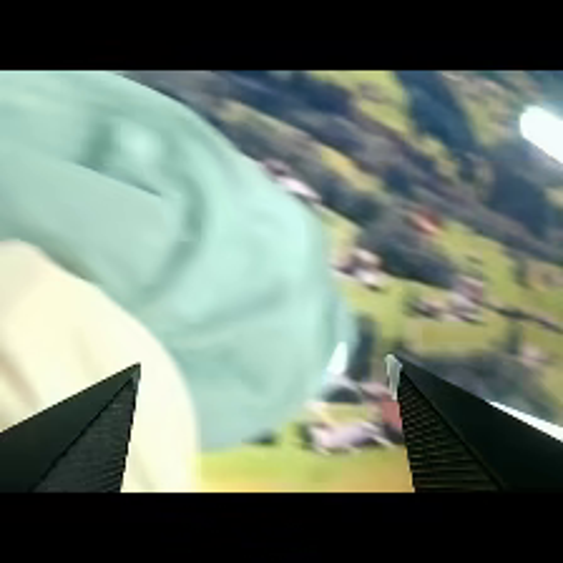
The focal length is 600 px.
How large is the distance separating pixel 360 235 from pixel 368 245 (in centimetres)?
1.0

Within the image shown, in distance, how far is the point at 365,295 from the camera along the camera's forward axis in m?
0.458

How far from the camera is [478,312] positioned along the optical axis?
51.5cm

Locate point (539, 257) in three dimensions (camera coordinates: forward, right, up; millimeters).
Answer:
(564, 259, 31)

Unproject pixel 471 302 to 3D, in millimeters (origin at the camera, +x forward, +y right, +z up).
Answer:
(512, 177, -10)

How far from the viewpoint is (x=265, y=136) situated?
0.432 metres

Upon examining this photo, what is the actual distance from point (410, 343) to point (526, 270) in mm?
160

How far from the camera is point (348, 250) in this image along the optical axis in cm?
45.5

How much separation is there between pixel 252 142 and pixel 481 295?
0.795 ft

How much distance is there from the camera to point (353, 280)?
17.79 inches

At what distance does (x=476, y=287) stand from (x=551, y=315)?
0.322 ft

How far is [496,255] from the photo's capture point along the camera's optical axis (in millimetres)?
536

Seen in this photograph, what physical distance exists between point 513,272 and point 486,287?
0.040 metres

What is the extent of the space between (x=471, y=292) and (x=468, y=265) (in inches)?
0.94

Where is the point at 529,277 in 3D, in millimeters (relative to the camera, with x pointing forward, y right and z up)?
(552, 244, 12)

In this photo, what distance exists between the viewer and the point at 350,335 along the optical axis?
446 mm

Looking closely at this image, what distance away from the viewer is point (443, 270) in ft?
1.644

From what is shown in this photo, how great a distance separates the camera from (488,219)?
539 mm
